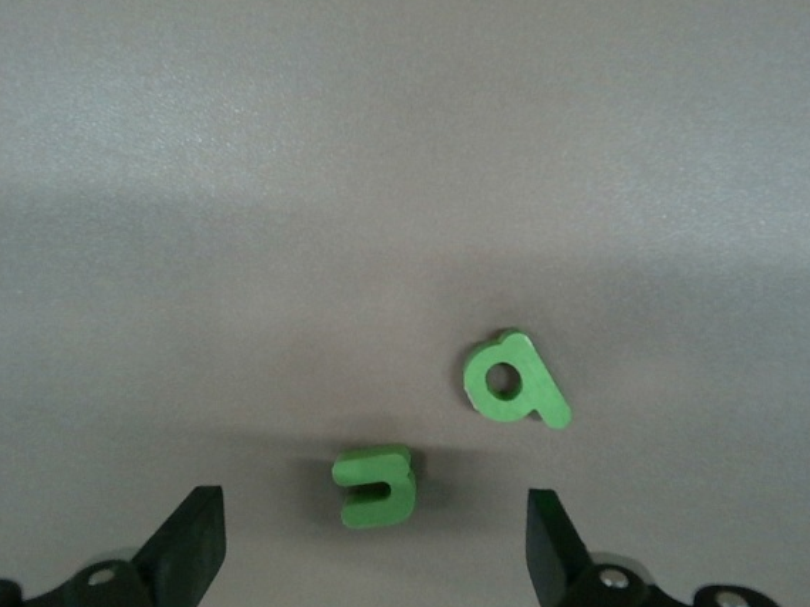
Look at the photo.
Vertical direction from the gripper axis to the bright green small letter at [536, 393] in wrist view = Up
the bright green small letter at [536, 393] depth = 16.2 centimetres
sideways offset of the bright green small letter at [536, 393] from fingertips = Right by 4.8 centimetres
